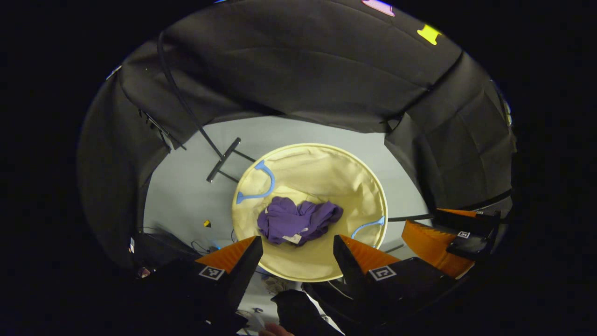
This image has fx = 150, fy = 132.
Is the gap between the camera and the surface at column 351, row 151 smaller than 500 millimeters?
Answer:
No
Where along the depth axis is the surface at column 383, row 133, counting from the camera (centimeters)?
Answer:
It's roughly 114.2 centimeters from the lens.
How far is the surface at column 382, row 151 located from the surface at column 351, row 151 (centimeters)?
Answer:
I get 29.9 centimeters.
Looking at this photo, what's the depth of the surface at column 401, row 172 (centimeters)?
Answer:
102.5 centimeters from the camera.
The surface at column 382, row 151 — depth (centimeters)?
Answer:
It's 106.0 centimeters away.
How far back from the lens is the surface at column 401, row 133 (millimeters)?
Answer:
1033 millimeters from the camera.
